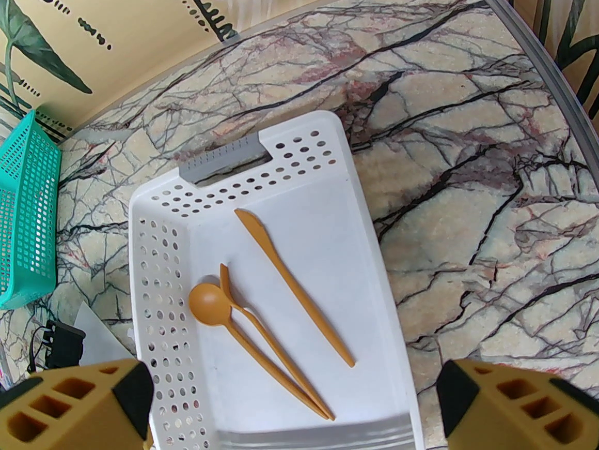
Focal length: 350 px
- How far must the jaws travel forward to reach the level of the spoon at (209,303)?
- 17 centimetres
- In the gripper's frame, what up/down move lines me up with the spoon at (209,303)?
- down by 16 centimetres
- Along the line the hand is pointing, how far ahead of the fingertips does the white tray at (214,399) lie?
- 10 centimetres
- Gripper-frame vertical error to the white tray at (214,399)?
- down by 23 centimetres
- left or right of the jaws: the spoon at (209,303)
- left
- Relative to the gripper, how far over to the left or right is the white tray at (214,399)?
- left by 8 centimetres
